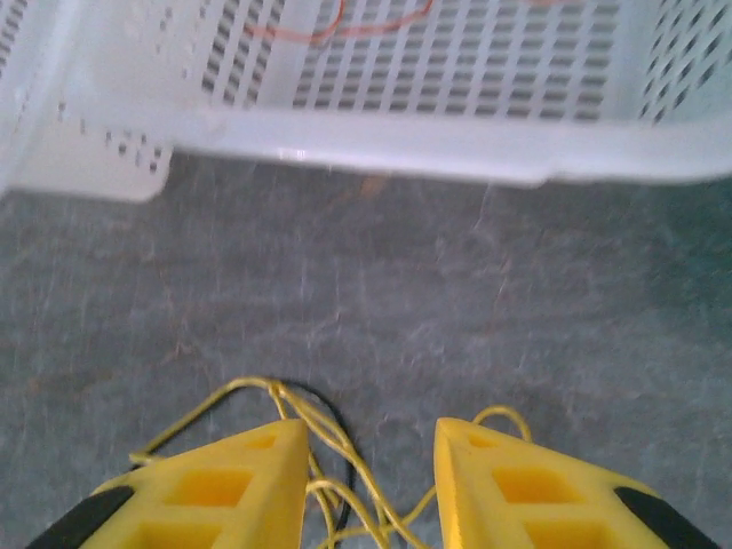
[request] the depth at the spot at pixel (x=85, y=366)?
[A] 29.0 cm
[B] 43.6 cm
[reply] A
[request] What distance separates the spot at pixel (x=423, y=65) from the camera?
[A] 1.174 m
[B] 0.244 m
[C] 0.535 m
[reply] B
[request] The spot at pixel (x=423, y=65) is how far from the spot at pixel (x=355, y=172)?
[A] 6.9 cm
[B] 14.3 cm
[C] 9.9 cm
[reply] A
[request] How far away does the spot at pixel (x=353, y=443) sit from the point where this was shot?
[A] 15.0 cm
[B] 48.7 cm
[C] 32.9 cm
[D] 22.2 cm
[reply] D
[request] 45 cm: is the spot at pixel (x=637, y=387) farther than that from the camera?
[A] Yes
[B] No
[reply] B
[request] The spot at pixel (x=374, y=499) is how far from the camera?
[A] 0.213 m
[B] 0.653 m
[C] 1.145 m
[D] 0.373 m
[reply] A
